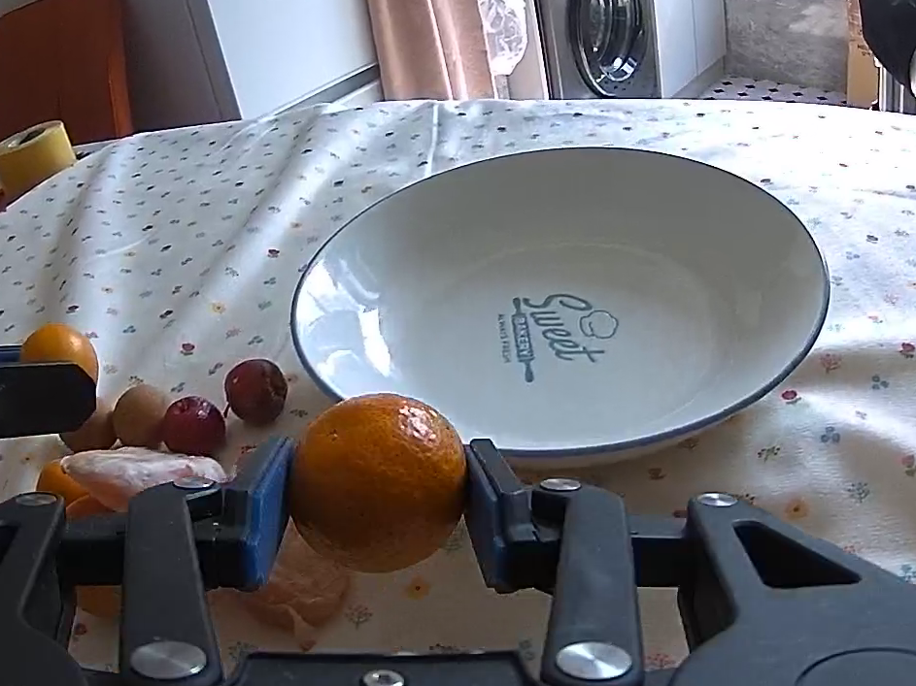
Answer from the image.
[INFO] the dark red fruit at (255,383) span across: 2.4cm
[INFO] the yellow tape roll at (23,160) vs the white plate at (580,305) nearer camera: the white plate
